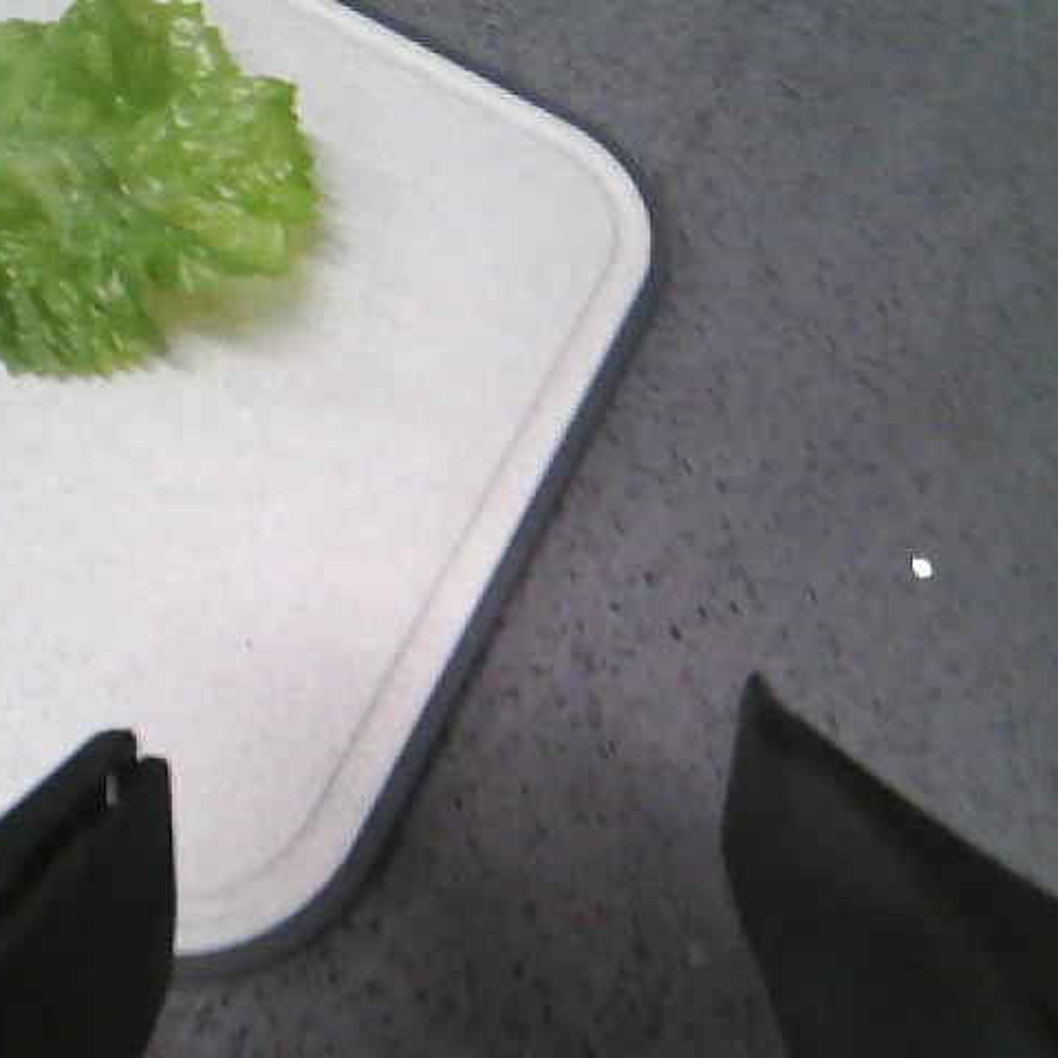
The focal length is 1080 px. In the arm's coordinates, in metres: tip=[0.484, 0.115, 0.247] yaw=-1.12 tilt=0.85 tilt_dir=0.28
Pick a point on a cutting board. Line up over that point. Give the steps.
Cutting board: at (232, 552)
Going straight down, the gripper lands at: (338, 930)
Error right in the image: about -0.027 m
Error up in the image: about 0.077 m
Image right, in the arm's axes = (cos(yaw), sin(yaw)) = (cos(-1.12), sin(-1.12)) = (0.436, -0.900)
Image up, in the arm's axes = (-sin(yaw), cos(yaw)) = (0.900, 0.436)
Move = error right * image right + error up * image up = -0.027 * (0.436, -0.900) + 0.077 * (0.900, 0.436) = (0.058, 0.058) m
New position = tip + move = (0.484, 0.115) + (0.058, 0.058) = (0.542, 0.173) m
Length of the move = sqrt(0.058^2 + 0.058^2) = 0.082 m
Lined up already (within 0.02 m)? 0.082 >= 0.02, so no
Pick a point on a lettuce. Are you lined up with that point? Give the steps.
Lettuce: at (25, 177)
Going straight down, the gripper lands at: (338, 930)
Error right in the image: about -0.078 m
Error up in the image: about 0.154 m
Image right, in the arm's axes = (cos(yaw), sin(yaw)) = (cos(-1.12), sin(-1.12)) = (0.436, -0.900)
Image up, in the arm's axes = (-sin(yaw), cos(yaw)) = (0.900, 0.436)
Move = error right * image right + error up * image up = -0.078 * (0.436, -0.900) + 0.154 * (0.900, 0.436) = (0.105, 0.137) m
New position = tip + move = (0.484, 0.115) + (0.105, 0.137) = (0.589, 0.252) m
Length of the move = sqrt(0.105^2 + 0.137^2) = 0.173 m
Lined up (within 0.02 m)? 0.173 >= 0.02, so no
